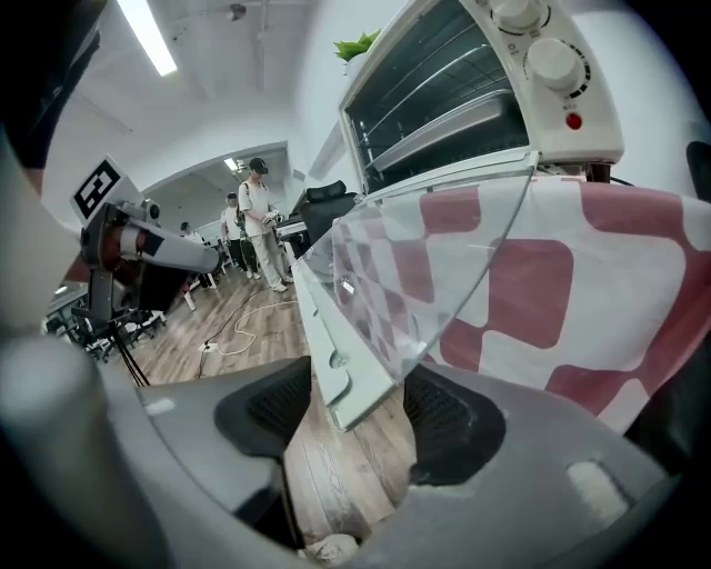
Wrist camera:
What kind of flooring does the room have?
The room has a wood-look plank floor.

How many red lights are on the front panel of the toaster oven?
One

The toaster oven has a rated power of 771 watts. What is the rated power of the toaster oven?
771 watts

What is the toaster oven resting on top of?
A red and white checkered cloth

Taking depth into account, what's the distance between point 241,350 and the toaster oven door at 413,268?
1.371 meters

